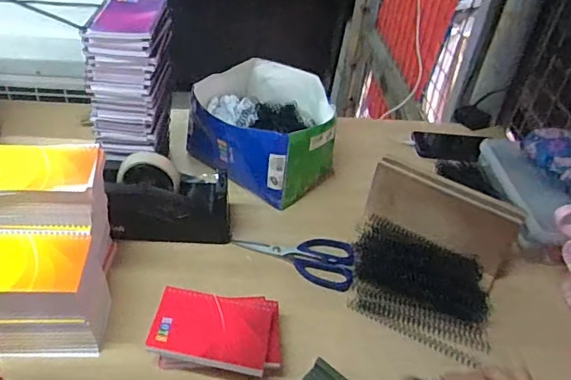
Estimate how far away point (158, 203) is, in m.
0.652
